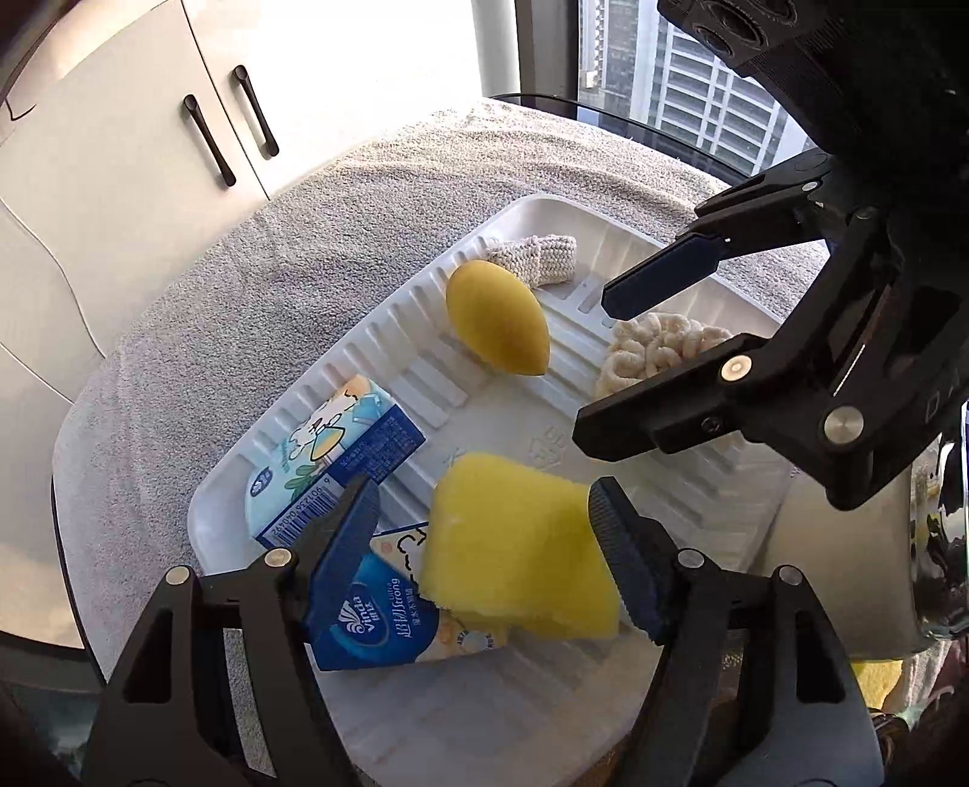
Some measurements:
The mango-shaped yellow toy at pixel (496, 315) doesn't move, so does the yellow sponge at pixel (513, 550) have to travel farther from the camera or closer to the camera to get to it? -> Farther
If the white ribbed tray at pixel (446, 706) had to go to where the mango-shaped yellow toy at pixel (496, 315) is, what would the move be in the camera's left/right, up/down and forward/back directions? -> Right by 2.1 cm, up by 16.1 cm, forward by 4.6 cm
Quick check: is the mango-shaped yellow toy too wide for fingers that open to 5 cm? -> No
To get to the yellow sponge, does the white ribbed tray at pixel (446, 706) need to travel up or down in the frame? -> Up
